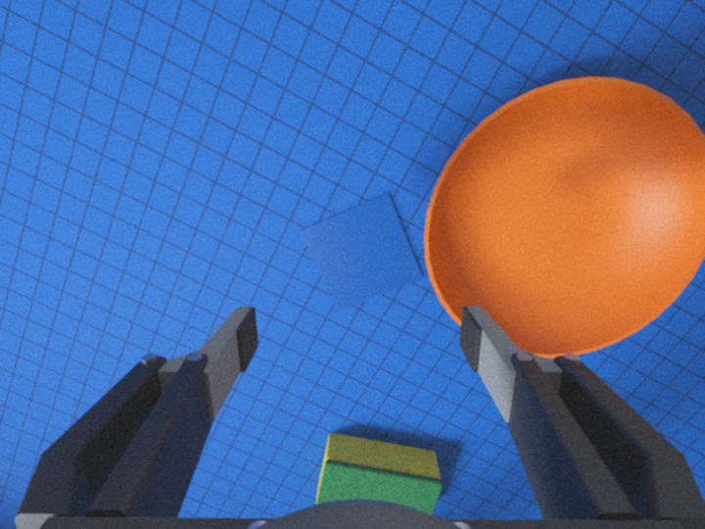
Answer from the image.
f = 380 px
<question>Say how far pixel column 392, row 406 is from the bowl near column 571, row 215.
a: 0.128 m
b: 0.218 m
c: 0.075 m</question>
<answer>b</answer>
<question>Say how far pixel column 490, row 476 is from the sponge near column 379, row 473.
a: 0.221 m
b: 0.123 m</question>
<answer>b</answer>
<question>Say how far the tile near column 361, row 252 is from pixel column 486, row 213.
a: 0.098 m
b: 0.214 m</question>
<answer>a</answer>
